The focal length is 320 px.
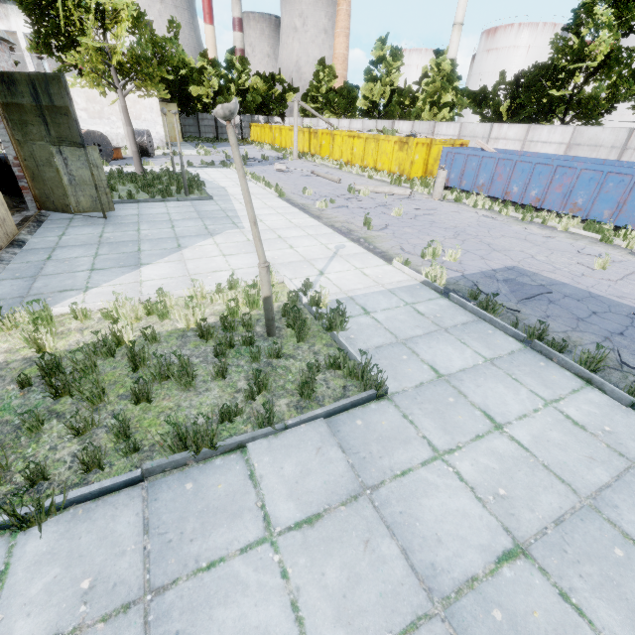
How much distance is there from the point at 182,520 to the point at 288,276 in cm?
550

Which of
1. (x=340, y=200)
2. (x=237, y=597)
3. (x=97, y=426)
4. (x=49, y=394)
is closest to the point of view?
(x=237, y=597)

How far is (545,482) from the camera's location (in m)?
3.39

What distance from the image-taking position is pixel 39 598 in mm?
2391

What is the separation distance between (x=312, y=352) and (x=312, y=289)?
2.28m

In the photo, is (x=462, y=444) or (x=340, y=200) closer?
(x=462, y=444)

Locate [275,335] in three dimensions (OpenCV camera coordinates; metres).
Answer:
(-0.72, 0.32, 5.45)

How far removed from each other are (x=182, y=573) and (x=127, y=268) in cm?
684

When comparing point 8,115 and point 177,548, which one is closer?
point 177,548

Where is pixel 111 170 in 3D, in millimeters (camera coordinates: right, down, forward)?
(-11692, -8368, 18031)

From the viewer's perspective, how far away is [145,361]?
4.54 m

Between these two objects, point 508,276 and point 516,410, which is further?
point 508,276

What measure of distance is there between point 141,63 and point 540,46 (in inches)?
2363

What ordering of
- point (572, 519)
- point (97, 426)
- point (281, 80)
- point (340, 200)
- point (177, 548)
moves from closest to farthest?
point (177, 548) → point (572, 519) → point (97, 426) → point (340, 200) → point (281, 80)

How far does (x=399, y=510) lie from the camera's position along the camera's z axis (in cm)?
307

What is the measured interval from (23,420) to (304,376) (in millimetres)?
3191

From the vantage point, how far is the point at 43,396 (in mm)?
3869

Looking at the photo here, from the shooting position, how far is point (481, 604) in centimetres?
249

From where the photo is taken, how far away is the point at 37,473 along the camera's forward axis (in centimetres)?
310

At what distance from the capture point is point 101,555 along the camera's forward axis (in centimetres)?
264

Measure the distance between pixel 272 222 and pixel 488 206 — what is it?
1073 cm

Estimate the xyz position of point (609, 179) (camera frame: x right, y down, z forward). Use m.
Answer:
(11.48, -5.44, 12.47)

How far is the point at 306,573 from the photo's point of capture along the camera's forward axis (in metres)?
2.60
